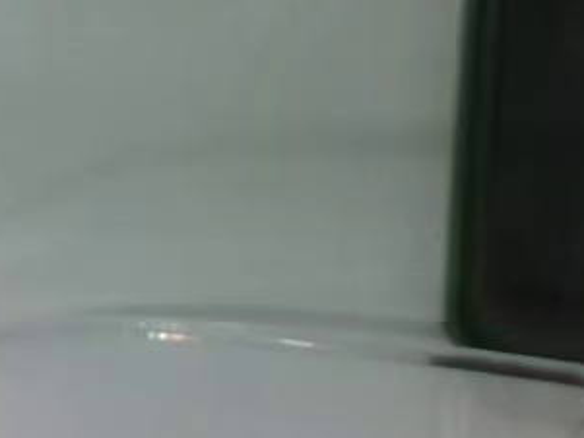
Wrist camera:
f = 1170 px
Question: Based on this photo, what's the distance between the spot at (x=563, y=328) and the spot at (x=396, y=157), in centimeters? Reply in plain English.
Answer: It's about 4.7 centimeters.

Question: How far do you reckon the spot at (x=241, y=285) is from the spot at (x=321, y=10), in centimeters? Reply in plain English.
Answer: Close to 6.0 centimeters.

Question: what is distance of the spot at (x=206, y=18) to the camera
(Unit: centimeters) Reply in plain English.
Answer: Roughly 24.3 centimeters.

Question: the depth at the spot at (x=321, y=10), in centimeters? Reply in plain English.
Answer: The depth is 24.4 centimeters.

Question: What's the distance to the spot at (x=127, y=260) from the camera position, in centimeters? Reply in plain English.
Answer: Depth: 23.4 centimeters.

